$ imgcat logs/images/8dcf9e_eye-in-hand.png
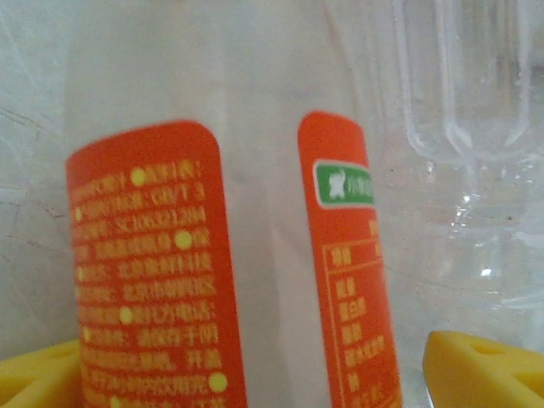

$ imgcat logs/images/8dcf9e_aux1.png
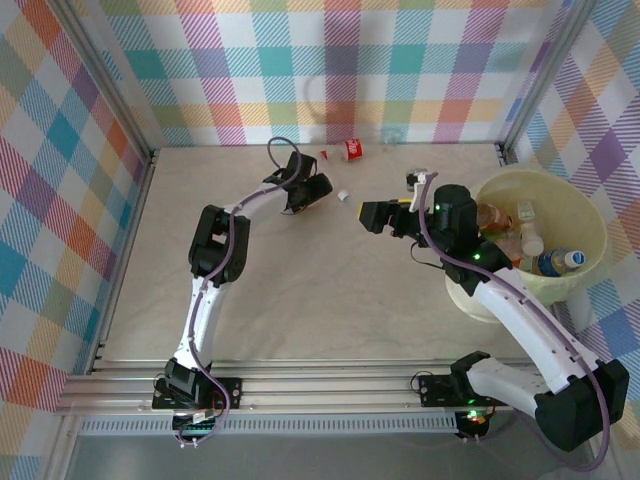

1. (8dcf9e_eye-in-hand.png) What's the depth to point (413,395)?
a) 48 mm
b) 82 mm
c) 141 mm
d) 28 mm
c
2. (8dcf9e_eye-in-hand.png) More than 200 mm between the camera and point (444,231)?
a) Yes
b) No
b
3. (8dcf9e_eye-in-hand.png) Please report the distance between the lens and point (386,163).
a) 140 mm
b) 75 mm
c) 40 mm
a
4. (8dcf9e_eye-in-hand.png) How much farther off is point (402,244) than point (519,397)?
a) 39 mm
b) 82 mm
b
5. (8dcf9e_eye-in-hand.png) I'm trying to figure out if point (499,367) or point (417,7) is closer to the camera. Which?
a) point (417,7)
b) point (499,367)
b
